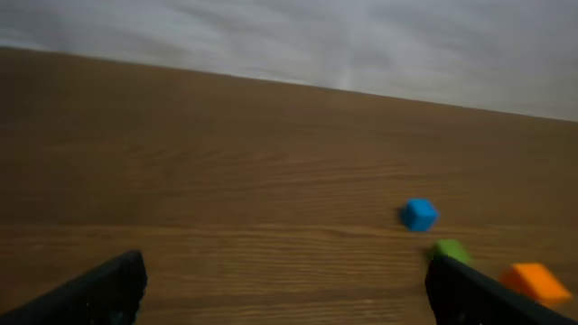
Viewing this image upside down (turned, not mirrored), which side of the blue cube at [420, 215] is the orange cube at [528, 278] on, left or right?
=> left
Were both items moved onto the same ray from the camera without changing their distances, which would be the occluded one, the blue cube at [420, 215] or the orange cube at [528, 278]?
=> the blue cube
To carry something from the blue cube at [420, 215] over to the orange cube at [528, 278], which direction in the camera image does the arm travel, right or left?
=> right
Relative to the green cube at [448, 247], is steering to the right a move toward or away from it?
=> toward
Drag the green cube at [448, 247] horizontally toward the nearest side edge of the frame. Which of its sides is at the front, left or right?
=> right
